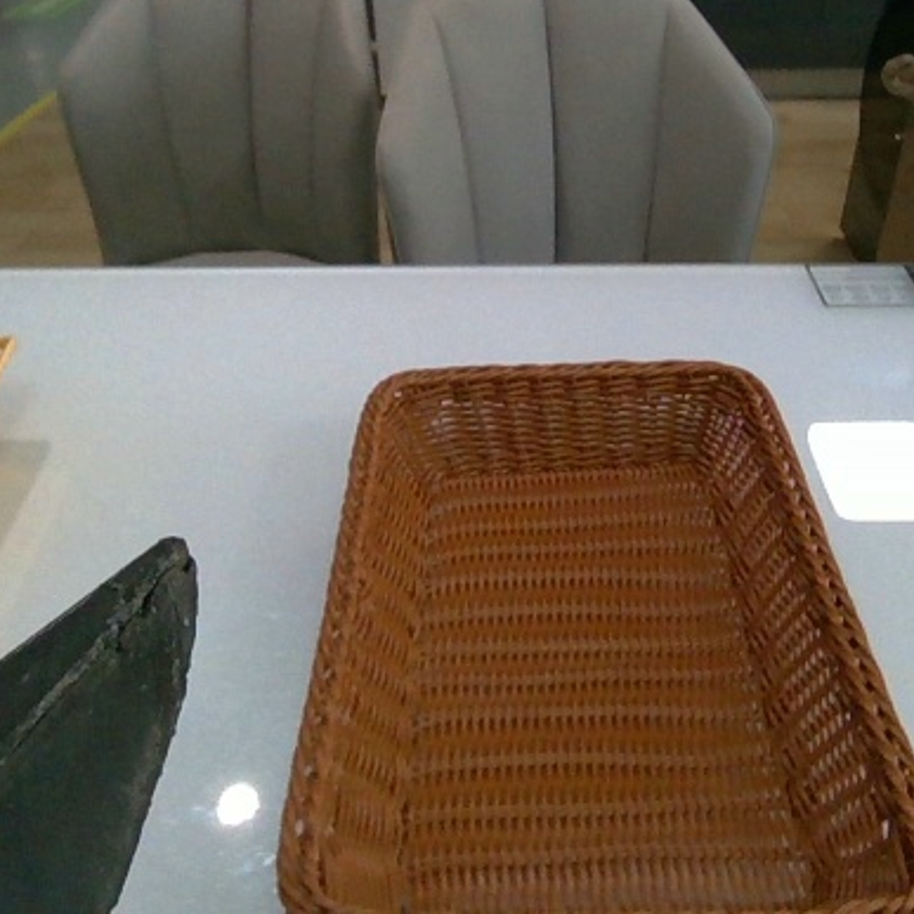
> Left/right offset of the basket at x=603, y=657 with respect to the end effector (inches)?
Right by 1.6in
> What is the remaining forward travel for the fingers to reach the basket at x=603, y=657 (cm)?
26.1cm
